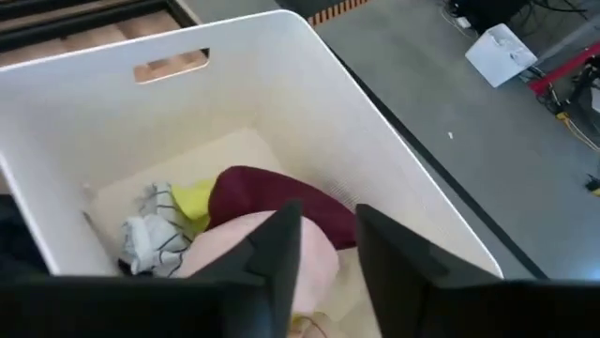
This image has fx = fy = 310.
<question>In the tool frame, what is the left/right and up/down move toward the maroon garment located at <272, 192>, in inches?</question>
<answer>Move the gripper 1.6 inches left and 3.2 inches down.</answer>
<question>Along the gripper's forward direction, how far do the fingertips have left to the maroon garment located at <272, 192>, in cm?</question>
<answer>Approx. 20.1 centimeters.</answer>
